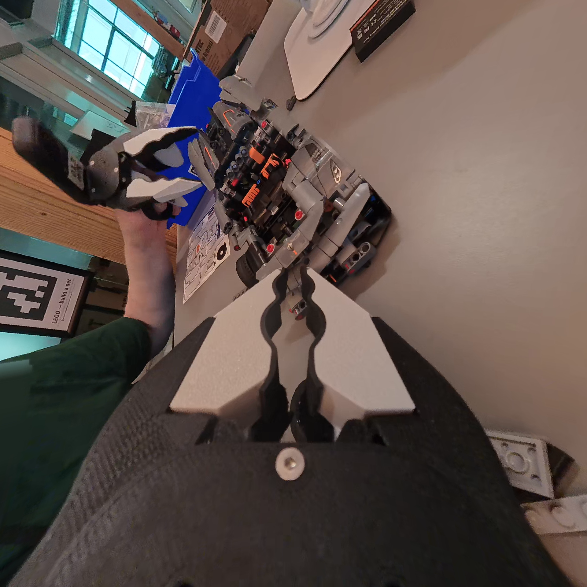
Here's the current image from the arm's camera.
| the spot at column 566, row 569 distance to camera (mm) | 79 |
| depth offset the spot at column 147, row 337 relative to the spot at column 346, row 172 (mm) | 324 |
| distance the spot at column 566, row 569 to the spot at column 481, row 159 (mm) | 170 |
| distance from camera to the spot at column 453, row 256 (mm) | 130 |
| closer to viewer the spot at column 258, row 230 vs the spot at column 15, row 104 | spot at column 258, row 230 |
